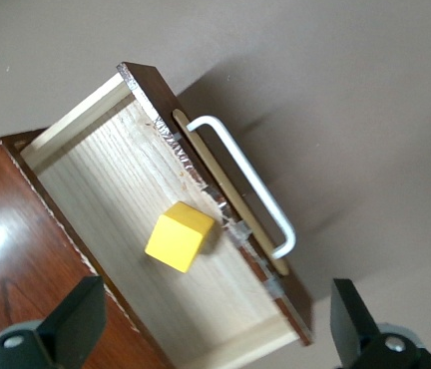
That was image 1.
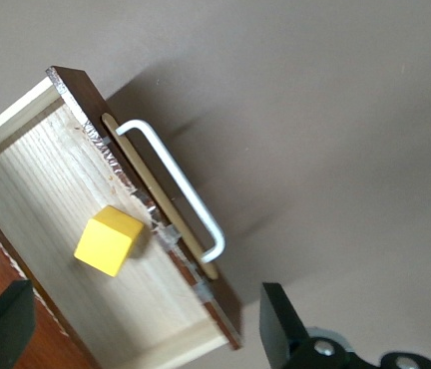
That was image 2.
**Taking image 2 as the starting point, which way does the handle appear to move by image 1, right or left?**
right

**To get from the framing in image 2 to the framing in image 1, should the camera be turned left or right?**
left

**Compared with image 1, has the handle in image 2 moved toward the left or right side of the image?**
left

